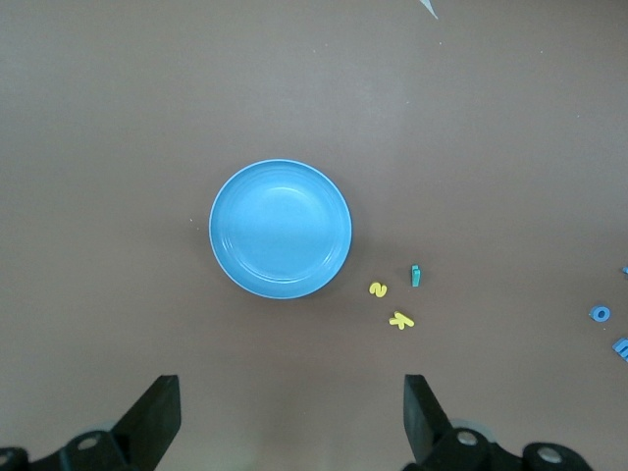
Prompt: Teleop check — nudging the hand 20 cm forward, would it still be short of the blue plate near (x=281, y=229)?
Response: yes

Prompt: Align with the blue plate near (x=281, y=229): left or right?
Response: left

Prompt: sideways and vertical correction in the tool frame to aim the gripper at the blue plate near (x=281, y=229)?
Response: left: 4.2 cm / up: 4.4 cm

